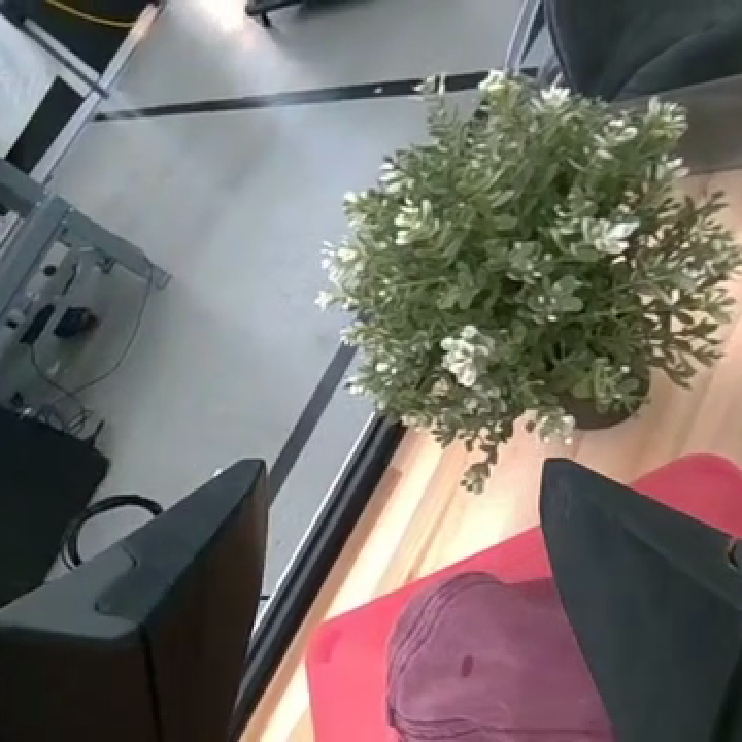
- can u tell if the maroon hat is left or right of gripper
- Right.
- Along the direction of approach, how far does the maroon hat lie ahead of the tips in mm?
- 142 mm.
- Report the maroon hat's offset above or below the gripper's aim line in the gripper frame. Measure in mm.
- 181 mm down.
